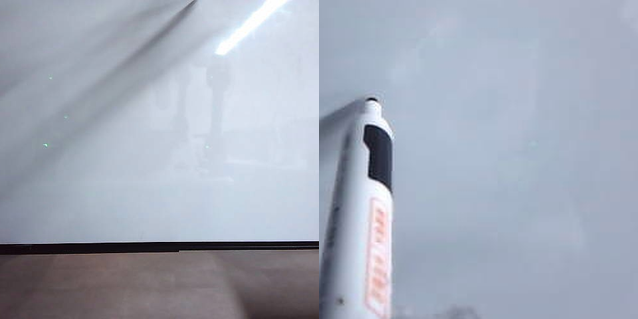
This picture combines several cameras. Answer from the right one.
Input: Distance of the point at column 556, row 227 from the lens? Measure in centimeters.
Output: It's about 22.7 cm away.
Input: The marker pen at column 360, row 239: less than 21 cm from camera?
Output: yes
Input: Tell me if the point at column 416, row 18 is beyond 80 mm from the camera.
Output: yes
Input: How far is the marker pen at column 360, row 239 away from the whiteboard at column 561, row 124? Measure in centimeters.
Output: Close to 10.8 cm.
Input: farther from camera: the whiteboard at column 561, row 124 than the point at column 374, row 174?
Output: yes
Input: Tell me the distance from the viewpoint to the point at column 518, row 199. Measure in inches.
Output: The point at column 518, row 199 sits about 8.7 in away.
